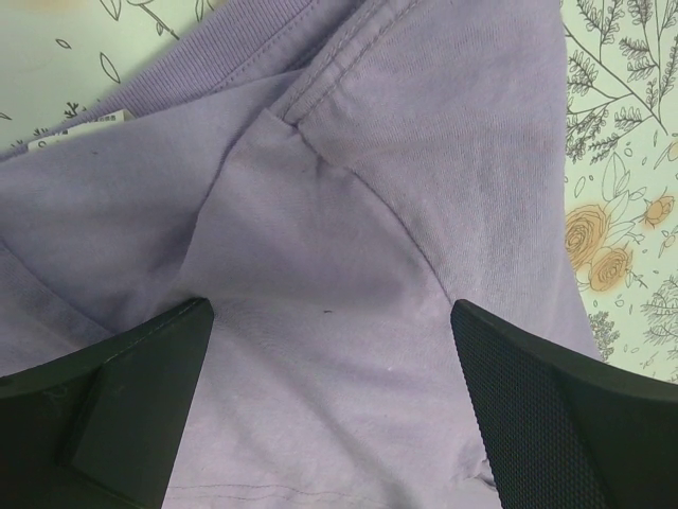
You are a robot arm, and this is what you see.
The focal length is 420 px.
Measured point to point, the surface at column 400, row 392 and the surface at column 319, row 446 are 47 mm apart.
The surface at column 53, row 28 lies at roughly 104 mm from the camera.
The camera is separated from the surface at column 628, row 141 by 189 mm.
The image puts the surface at column 252, row 260 at a depth of 143 mm.
The camera sees the surface at column 319, row 446 at a depth of 198 mm.
The range from the camera to the surface at column 400, row 392 is 195 mm.
From the lens, the surface at column 106, row 420 is about 84 mm away.
The surface at column 604, row 98 appears at a camera distance of 173 mm.
